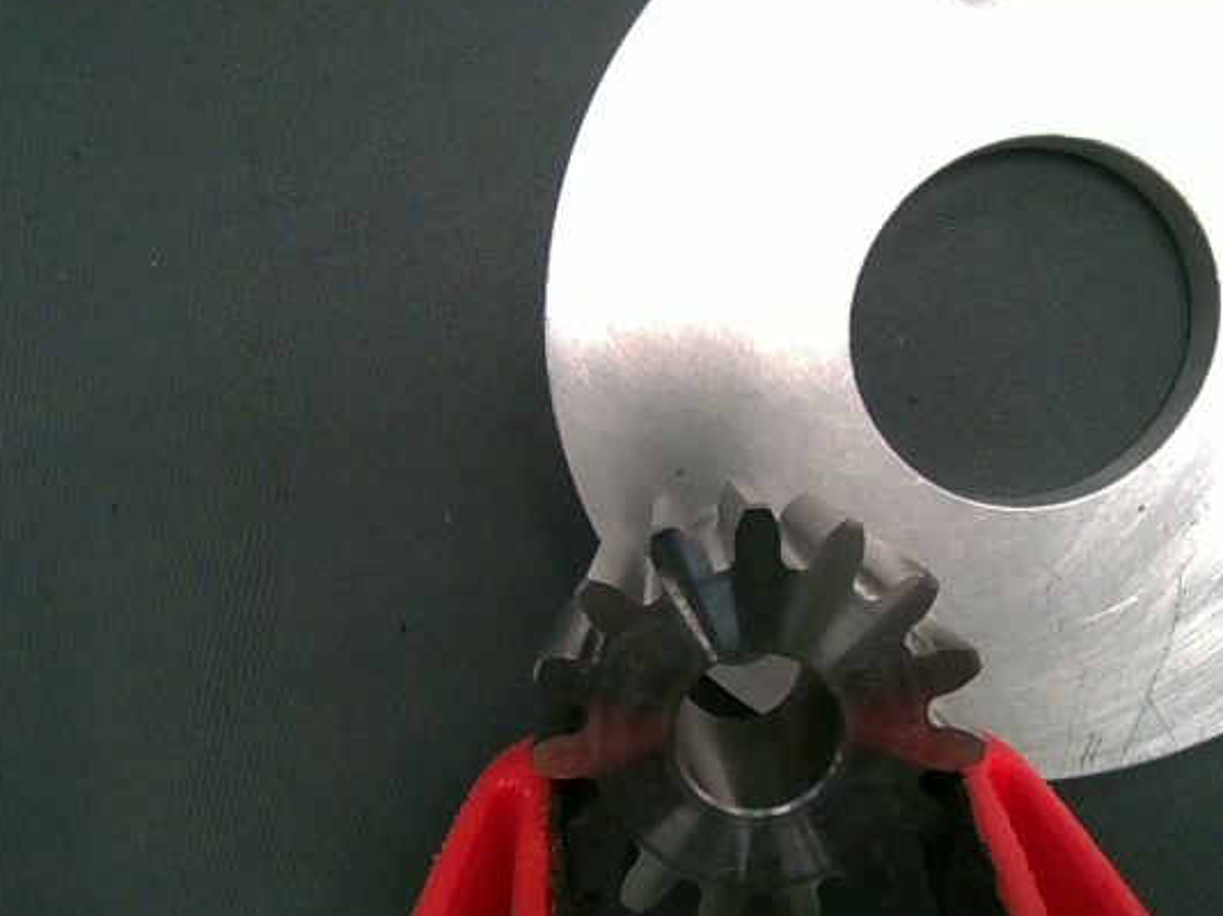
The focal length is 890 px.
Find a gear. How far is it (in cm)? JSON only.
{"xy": [715, 740], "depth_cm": 9.1}
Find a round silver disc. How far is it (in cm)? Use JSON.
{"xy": [1148, 607], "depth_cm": 13.5}
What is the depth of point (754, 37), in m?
0.121
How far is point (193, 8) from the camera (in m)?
0.131
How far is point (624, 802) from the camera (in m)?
0.081
